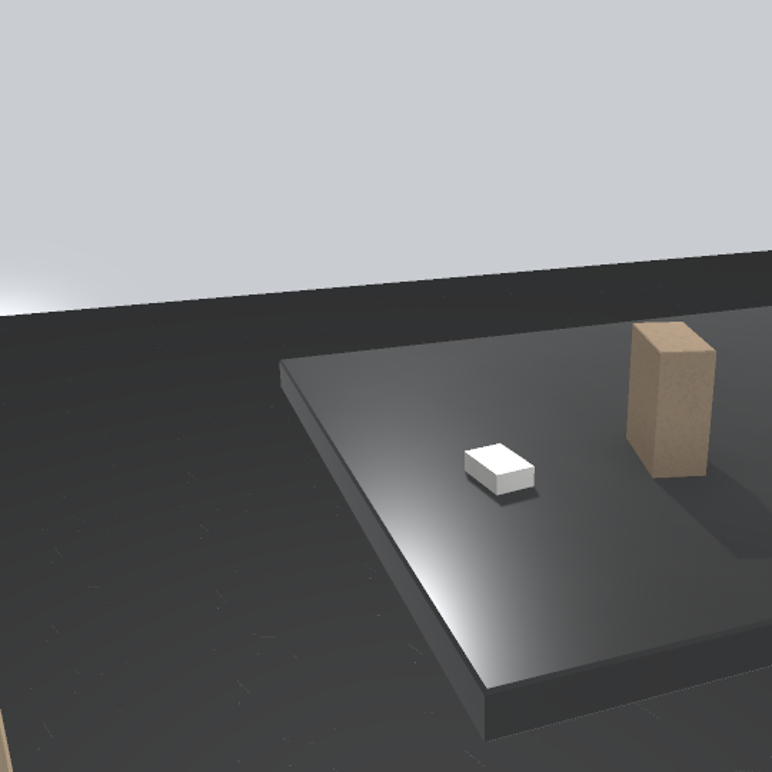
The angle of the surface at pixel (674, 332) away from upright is 90 degrees.
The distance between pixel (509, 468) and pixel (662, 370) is 12.0 centimetres.
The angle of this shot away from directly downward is 71 degrees.
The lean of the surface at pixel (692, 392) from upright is 0 degrees.
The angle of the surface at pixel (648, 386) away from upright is 0 degrees.
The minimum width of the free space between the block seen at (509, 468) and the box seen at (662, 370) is 8.3 centimetres.
